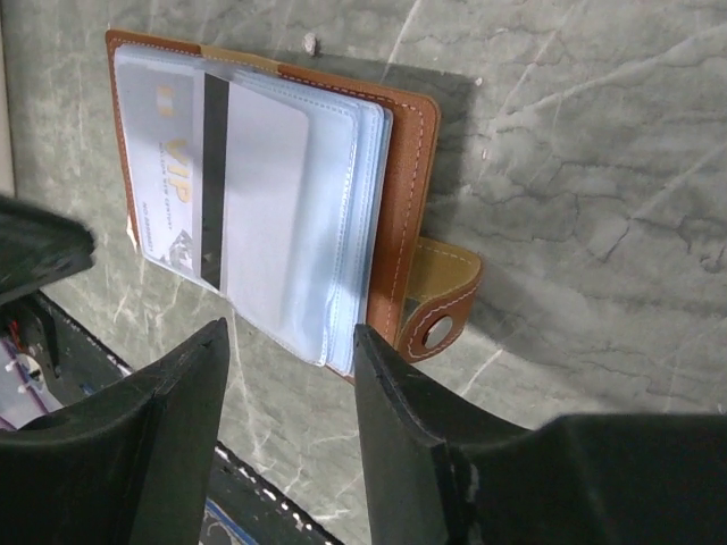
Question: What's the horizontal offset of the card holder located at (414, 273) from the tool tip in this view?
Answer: 3.8 cm right

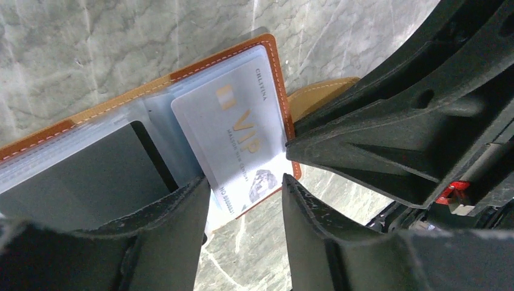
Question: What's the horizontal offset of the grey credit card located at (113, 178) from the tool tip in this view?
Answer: 5.1 cm left

